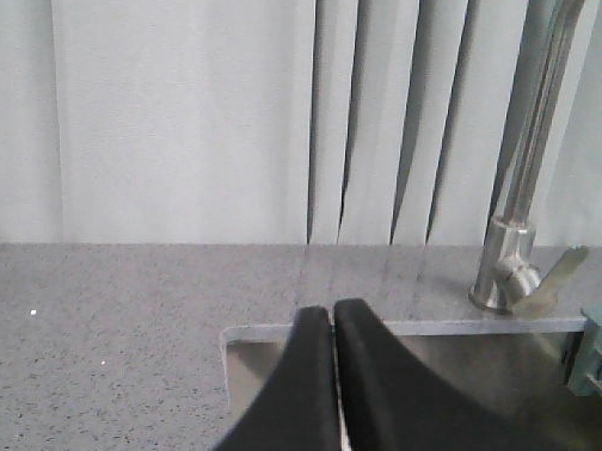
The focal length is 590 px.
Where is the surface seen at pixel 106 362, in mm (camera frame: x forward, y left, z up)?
(475, 157, -111)

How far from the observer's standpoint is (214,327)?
536mm

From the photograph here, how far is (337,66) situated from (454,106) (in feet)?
0.483

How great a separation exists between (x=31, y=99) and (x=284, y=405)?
23.70 inches

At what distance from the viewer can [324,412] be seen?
0.243 feet

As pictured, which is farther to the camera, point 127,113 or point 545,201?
point 545,201

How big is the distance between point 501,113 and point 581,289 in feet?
0.726

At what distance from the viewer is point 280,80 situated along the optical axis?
0.633 m

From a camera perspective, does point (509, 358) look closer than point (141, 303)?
No

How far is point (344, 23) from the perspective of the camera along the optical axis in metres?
0.615

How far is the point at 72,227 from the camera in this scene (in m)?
0.654

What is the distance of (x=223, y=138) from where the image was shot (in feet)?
2.132

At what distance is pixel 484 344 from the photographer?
59.5 cm

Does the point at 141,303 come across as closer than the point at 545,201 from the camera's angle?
Yes

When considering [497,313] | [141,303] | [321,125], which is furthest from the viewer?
[321,125]

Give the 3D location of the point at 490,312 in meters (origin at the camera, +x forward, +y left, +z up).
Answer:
(0.612, -0.195, -0.089)

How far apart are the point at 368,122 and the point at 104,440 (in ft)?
1.419

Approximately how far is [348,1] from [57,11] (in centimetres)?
29.1

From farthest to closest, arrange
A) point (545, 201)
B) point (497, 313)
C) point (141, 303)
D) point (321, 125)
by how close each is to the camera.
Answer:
point (545, 201) → point (321, 125) → point (497, 313) → point (141, 303)

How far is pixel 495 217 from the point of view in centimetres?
60.0

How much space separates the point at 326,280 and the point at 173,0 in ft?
1.088

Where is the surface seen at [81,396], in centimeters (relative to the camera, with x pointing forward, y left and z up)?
(43.7, 16.3, -12.7)

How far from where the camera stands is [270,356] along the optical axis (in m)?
0.527
